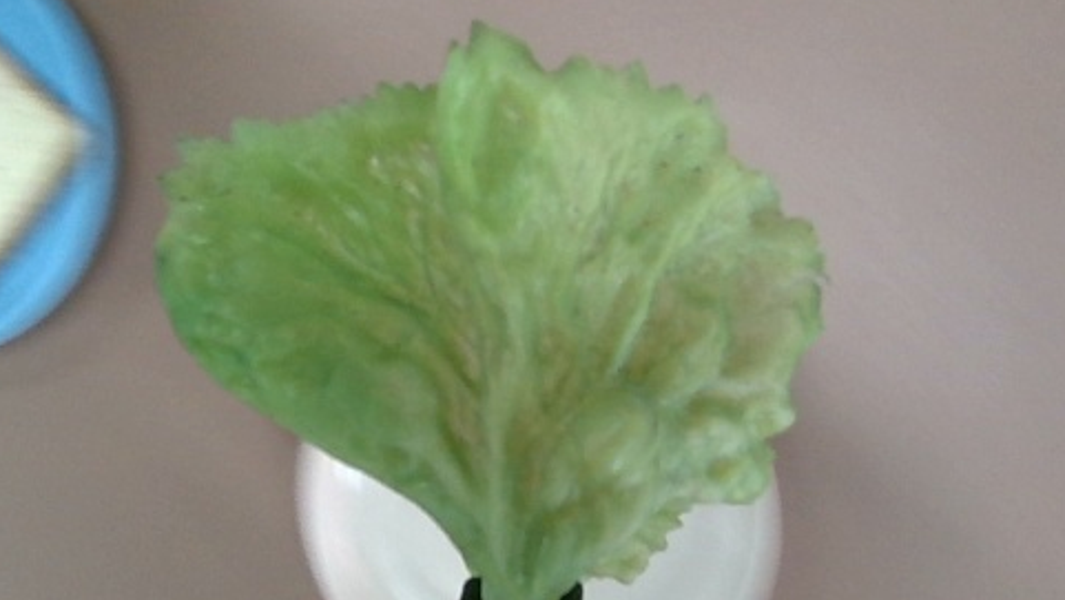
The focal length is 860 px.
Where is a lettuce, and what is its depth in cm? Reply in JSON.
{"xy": [505, 284], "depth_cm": 13.9}
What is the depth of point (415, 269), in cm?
14.0
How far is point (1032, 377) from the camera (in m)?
0.35
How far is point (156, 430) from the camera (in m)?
0.41
